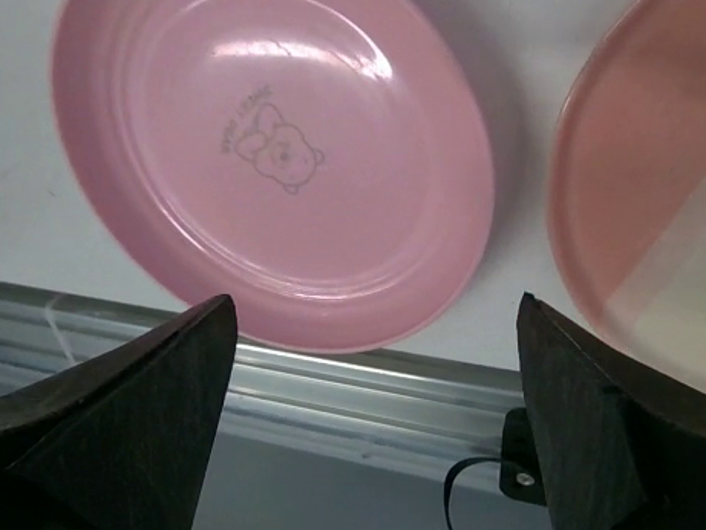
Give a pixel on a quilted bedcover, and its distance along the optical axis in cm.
Not in view.

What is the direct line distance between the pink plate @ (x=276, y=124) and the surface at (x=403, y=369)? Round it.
About 15 centimeters.

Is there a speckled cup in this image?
No.

